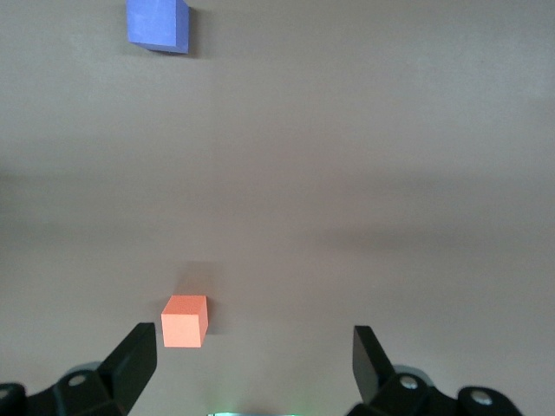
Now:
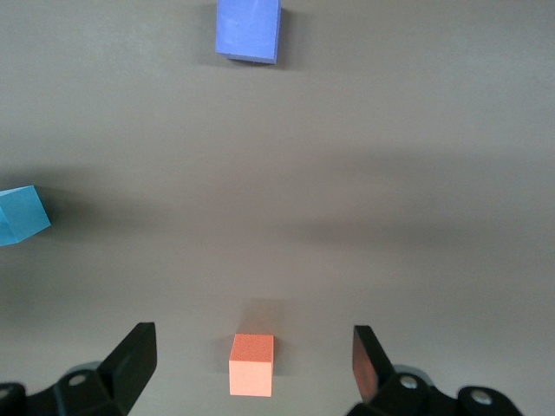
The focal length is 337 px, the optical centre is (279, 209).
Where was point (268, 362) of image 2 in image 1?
[196, 314]
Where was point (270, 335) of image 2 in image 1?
[203, 295]
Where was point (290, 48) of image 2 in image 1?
[199, 39]
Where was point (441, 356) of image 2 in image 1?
[357, 311]
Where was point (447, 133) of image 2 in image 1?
[337, 109]
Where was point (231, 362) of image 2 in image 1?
[165, 317]
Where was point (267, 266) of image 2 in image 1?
[195, 231]
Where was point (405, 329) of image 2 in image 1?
[322, 286]
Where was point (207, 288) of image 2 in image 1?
[144, 252]
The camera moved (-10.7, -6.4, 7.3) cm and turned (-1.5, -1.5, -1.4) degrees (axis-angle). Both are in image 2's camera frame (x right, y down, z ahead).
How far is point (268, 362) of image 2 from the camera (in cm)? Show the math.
In image 1: (196, 314)
Lens distortion: small
Corrected for the turn = (196, 314) rotated by (1.5, 1.5, 1.4) degrees = (204, 302)
Parallax in x = 204 - 268 = -64 px
Pixels from centre = 204 - 279 = -75 px
Depth = (focal length * move right - pixels from centre * move ahead) / parallax = (337 * (-10.7) - (-75) * 7.3) / (-64) = (-3605.9 - (-547.5)) / (-64) = -3058.4 / (-64) = 47.8 cm
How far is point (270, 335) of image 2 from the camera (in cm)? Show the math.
In image 1: (203, 295)
Lens distortion: small
Corrected for the turn = (203, 295) rotated by (1.5, 1.5, 1.4) degrees = (211, 283)
Parallax in x = 211 - 270 = -59 px
Pixels from centre = 211 - 279 = -68 px
Depth = (focal length * move right - pixels from centre * move ahead) / parallax = (337 * (-10.7) - (-68) * 7.3) / (-59) = (-3605.9 - (-496.4)) / (-59) = -3109.5 / (-59) = 52.7 cm
